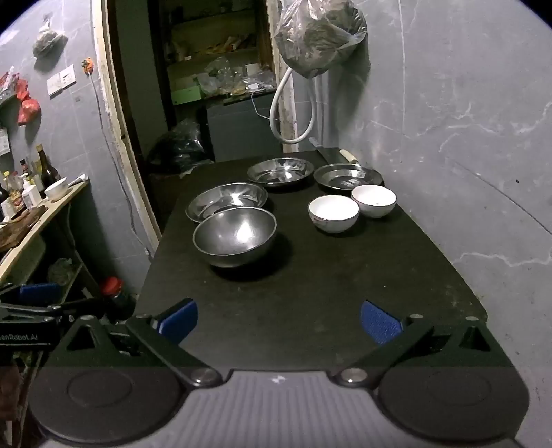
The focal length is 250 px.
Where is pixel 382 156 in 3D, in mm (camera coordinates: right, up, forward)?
(232, 186, 528)

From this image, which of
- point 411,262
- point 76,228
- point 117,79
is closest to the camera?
point 411,262

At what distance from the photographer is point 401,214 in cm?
46.0

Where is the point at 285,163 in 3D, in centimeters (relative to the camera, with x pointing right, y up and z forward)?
(1.3, 20.1, 66.4)

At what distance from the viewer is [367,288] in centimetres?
32.5

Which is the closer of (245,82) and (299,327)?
(299,327)

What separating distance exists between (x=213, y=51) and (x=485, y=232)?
2.30 metres

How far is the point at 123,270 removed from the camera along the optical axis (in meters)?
1.27

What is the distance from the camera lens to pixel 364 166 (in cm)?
64.0

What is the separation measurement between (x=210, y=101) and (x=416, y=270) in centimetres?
217.1

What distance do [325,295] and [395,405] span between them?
29.0 cm

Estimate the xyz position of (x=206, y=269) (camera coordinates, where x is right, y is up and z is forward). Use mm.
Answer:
(-116, -50, 389)

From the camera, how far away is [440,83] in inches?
10.85

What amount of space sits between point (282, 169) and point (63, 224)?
1086 mm

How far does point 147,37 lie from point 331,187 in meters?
2.22

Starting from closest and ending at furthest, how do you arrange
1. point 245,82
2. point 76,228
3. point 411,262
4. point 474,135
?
1. point 474,135
2. point 411,262
3. point 76,228
4. point 245,82

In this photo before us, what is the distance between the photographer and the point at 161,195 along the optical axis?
6.463 ft

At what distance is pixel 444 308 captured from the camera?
10.86 inches

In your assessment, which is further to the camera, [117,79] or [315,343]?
[117,79]

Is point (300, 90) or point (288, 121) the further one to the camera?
point (288, 121)

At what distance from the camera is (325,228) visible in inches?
16.57

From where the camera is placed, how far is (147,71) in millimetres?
1598

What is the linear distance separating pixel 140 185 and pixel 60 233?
1.649 ft
